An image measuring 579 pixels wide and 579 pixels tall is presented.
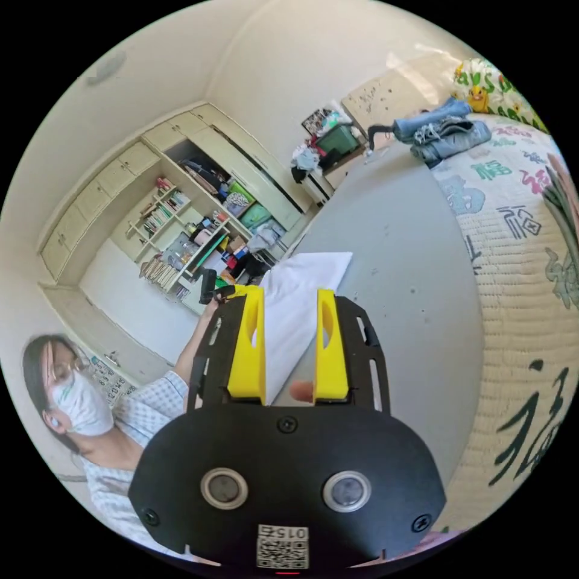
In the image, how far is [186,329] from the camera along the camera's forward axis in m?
1.966

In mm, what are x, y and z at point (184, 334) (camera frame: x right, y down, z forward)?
(-1342, 549, 1961)

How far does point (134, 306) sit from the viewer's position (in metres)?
1.621

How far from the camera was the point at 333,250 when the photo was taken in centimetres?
37.0

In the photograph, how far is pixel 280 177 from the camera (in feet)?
6.656

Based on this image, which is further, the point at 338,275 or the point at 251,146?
the point at 251,146

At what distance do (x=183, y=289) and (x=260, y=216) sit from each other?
1.257 meters

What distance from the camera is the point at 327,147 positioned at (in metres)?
1.307

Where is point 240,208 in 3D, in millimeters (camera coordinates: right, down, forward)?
(-556, -1006, 1867)

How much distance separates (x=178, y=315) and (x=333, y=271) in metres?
2.197

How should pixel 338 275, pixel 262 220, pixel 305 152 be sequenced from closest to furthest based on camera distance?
pixel 338 275, pixel 305 152, pixel 262 220

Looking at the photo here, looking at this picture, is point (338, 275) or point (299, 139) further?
point (299, 139)

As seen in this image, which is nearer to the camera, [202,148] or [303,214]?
[202,148]

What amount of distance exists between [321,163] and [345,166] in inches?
12.39

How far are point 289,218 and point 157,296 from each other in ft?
6.601

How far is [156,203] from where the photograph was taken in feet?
5.234

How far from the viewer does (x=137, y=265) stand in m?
1.619

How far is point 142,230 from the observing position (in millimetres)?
1595

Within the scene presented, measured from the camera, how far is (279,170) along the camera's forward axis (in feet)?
6.591

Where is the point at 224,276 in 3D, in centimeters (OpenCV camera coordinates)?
(-76.3, -19.4, 197.3)

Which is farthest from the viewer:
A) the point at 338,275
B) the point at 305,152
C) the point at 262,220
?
the point at 262,220

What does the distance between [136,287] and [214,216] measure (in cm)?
133.1

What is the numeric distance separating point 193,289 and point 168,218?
3.420 feet
